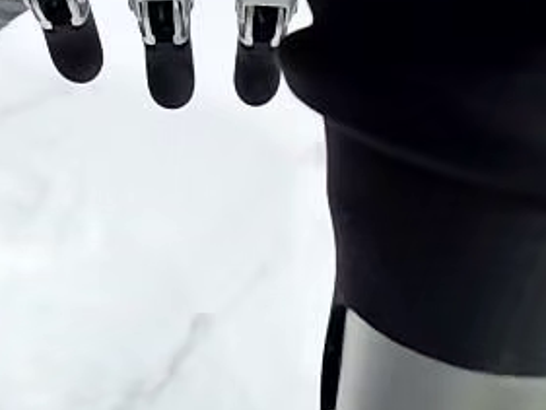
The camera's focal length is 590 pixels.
The camera depth at the surface at x=70, y=395 is 309 mm.
The camera's distance to the surface at x=191, y=335 is greater than its distance to the surface at x=292, y=37 by 292 mm.
The range from the camera to the surface at x=47, y=175 is 303 mm.
Along the camera's viewing axis, the surface at x=280, y=276 is 415 mm out.
The vector from the surface at x=47, y=175 to the surface at x=191, y=335 has a length of 129 mm.
